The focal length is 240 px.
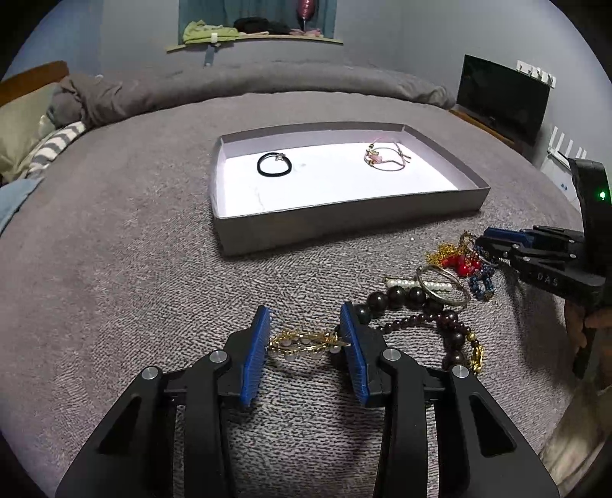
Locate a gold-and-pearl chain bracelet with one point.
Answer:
(306, 343)

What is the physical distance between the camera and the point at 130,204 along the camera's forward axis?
0.213m

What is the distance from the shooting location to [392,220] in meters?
0.189

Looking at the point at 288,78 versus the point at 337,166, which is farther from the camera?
the point at 288,78

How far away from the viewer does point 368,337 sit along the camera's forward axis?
0.289 ft

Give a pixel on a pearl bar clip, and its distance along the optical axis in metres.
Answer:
(406, 284), 0.152 metres

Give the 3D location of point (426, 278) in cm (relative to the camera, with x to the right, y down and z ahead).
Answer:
(9.0, 1.9, 16.1)

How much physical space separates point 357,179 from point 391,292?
154 mm

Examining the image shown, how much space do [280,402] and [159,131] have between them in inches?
21.53

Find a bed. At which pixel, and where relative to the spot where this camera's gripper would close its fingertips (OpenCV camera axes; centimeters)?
[115, 268], offset (-16.0, -2.2, 1.9)

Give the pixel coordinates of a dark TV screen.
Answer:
(501, 100)

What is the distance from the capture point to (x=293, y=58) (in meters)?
1.587

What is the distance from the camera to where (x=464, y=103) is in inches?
44.92

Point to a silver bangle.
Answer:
(444, 285)

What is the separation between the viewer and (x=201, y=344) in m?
0.117

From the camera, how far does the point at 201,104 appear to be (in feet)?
1.771

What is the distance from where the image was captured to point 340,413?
0.097 m

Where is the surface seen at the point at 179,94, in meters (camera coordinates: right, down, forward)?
(-0.405, -0.507, 0.544)

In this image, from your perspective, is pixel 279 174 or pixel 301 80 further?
pixel 301 80

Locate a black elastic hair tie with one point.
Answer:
(274, 165)

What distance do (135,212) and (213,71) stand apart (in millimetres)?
678

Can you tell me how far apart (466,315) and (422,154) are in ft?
0.863

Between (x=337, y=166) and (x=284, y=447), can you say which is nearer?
(x=284, y=447)
